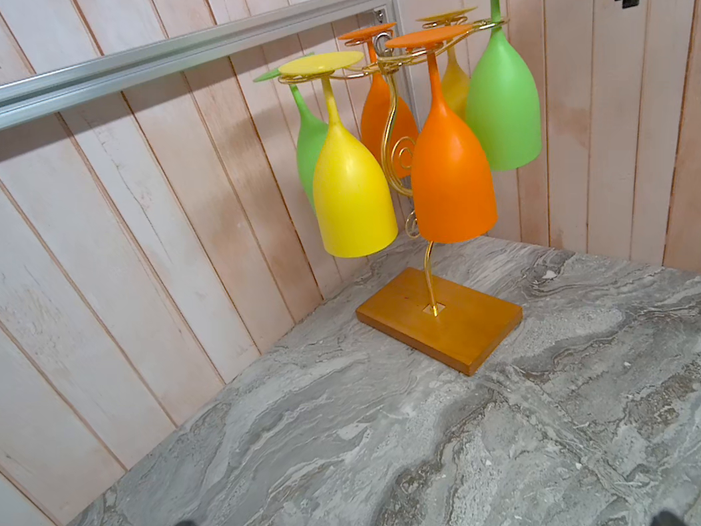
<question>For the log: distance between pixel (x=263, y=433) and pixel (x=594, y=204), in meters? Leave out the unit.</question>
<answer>0.587</answer>
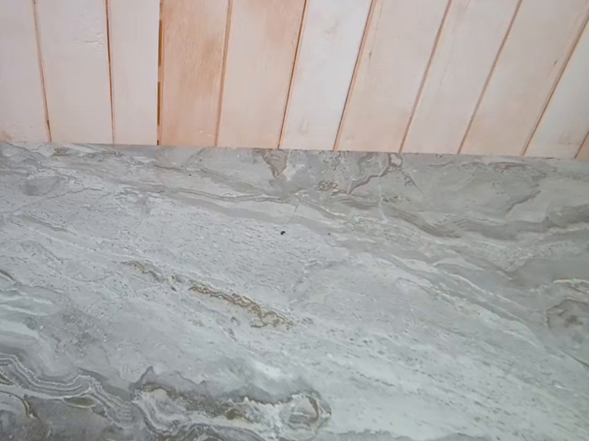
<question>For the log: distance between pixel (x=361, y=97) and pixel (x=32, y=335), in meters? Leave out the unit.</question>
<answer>0.403</answer>
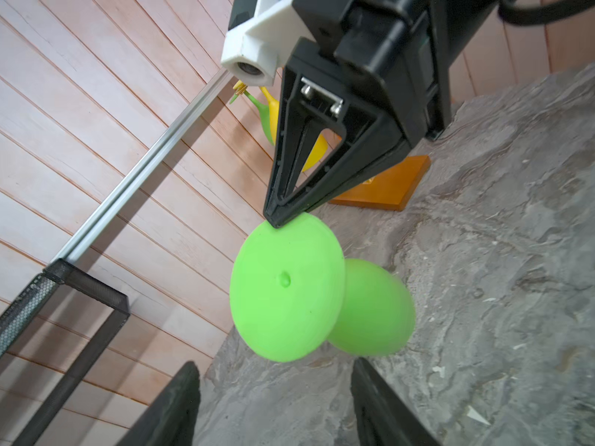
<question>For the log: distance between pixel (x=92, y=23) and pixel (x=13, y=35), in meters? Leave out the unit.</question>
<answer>0.127</answer>
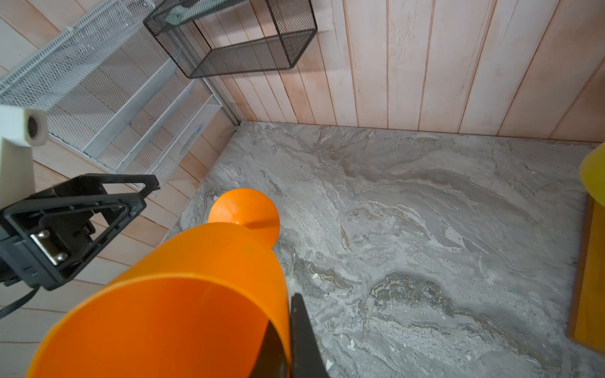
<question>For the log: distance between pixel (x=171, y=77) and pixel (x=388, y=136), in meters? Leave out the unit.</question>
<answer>0.584</answer>
